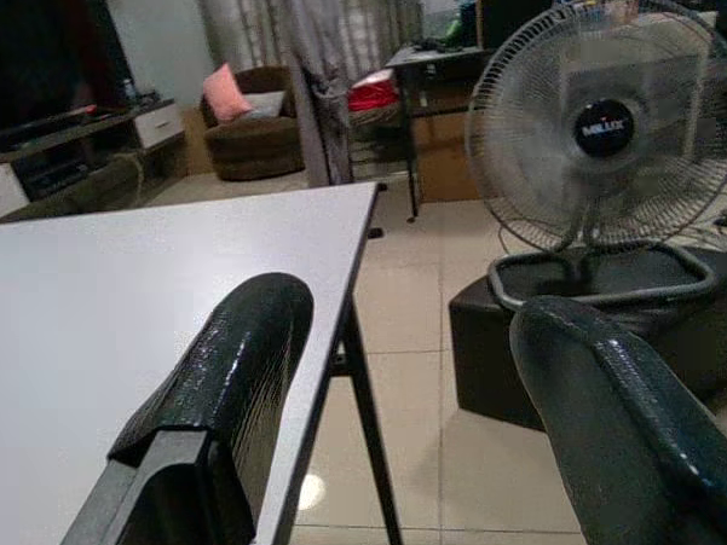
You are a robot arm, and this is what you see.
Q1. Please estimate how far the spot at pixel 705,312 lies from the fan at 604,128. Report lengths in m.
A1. 0.380 metres

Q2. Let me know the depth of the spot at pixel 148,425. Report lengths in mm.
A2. 67 millimetres

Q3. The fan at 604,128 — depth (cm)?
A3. 80.1 centimetres

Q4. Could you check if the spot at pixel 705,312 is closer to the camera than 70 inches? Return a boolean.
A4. true

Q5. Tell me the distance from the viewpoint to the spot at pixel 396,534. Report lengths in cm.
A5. 80.5 centimetres

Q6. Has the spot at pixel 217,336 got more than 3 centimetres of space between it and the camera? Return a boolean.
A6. true

